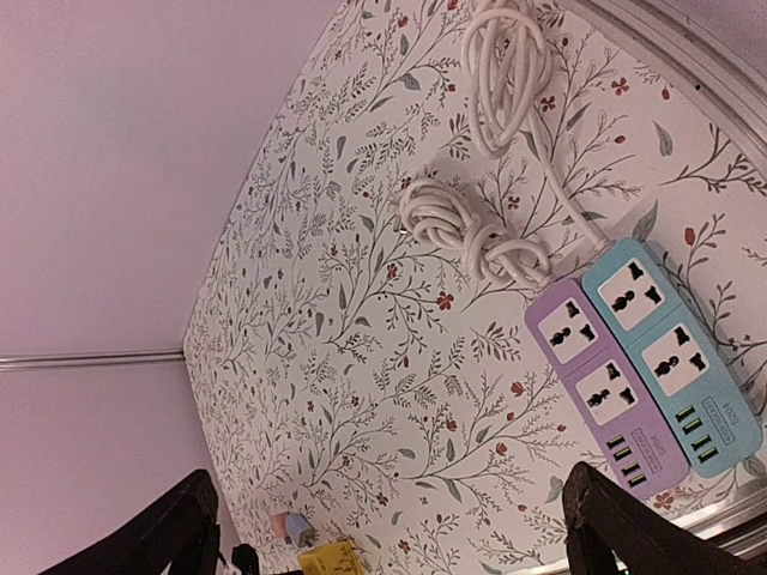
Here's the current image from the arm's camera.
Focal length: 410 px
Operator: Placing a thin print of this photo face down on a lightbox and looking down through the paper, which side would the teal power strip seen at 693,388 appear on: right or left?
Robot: left
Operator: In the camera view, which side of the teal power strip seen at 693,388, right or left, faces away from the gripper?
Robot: right
